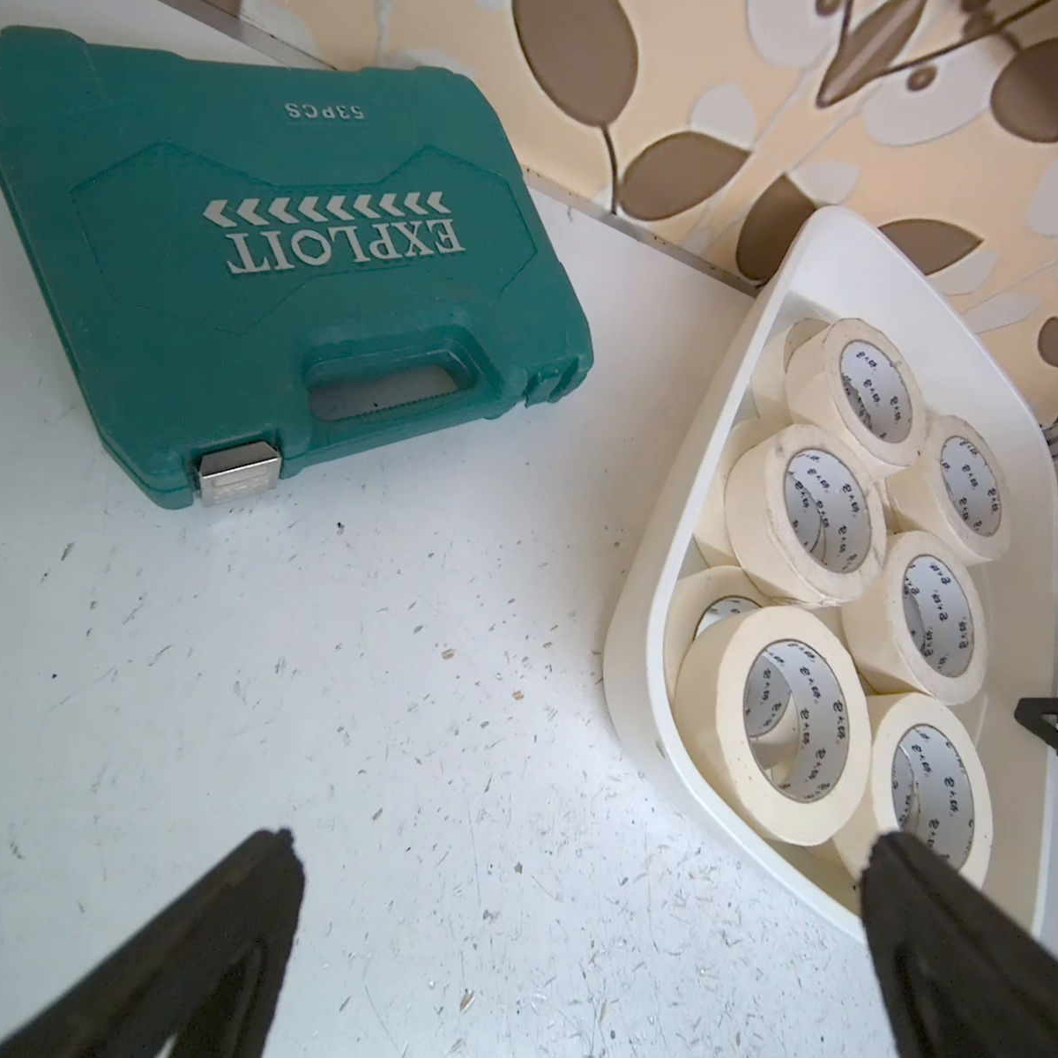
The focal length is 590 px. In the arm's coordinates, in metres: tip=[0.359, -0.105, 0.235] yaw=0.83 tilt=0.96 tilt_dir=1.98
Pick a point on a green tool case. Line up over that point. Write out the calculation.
Green tool case: pixel (254, 248)
Going straight down, the gripper lands at: (346, 805)
Offset right in the picture ≈ -0.080 m
Offset up in the picture ≈ 0.219 m
Picture right, in the arm's axes = (cos(yaw), sin(yaw)) = (cos(0.83), sin(0.83)) = (0.675, 0.738)
Picture up, in the arm's axes = (-sin(yaw), cos(yaw)) = (-0.738, 0.675)
Move = offset right × picture right + offset up × picture up = -0.080 × (0.675, 0.738) + 0.219 × (-0.738, 0.675) = (-0.216, 0.089) m
New position = tip + move = (0.359, -0.105) + (-0.216, 0.089) = (0.143, -0.016) m
Distance to move = √((-0.216)² + 0.089²) = 0.234 m
Lined up already (within 0.02 m)? 0.234 ≥ 0.02, so no
